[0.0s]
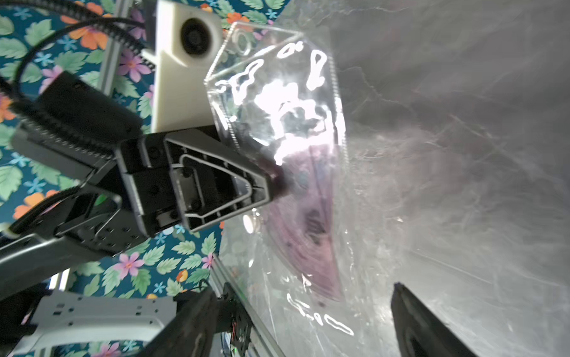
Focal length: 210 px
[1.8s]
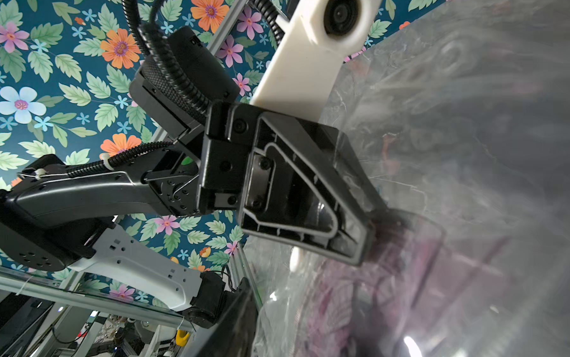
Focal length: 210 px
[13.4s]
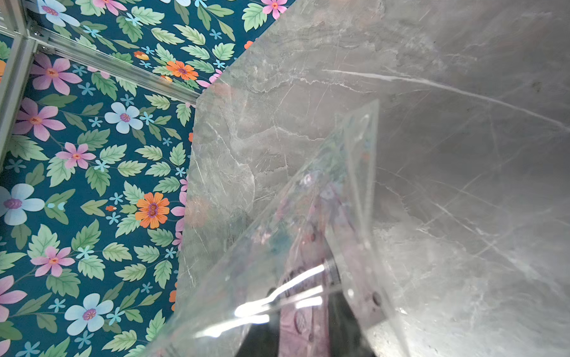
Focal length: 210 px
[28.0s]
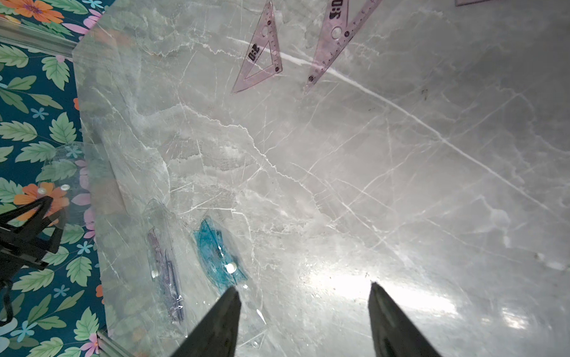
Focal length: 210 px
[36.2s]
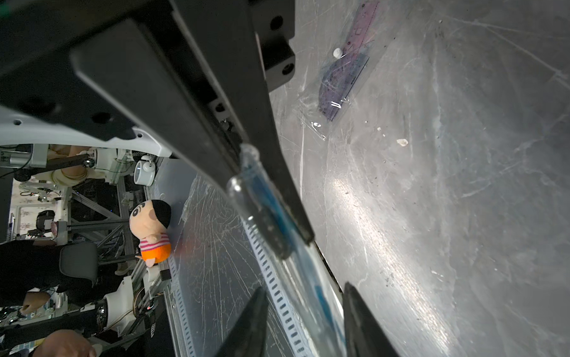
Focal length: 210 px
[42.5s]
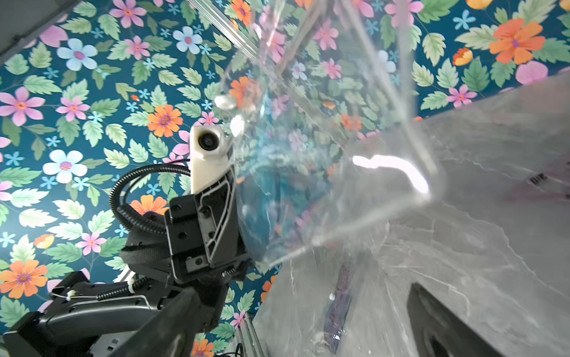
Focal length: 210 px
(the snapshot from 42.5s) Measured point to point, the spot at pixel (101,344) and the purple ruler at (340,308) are 39.2 centimeters apart.
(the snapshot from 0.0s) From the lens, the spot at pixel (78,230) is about 21.9 centimeters away.
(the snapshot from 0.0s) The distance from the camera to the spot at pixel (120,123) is 19.7 centimeters.
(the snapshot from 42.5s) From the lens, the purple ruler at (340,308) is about 44.3 centimeters away.
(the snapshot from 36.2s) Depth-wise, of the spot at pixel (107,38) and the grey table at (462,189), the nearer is the spot at pixel (107,38).
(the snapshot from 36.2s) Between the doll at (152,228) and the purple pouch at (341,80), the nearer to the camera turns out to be the purple pouch.
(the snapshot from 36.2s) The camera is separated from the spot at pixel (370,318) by 6.6 centimeters.
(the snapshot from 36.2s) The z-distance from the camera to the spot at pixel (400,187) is 25.9 centimeters.
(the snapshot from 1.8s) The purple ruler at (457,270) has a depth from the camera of 20.4 centimeters.
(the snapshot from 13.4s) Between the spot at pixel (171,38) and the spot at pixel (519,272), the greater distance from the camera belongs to the spot at pixel (171,38).
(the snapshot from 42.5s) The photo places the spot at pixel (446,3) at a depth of 36.8 centimeters.
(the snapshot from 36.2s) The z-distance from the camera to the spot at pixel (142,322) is 87.9 centimeters.
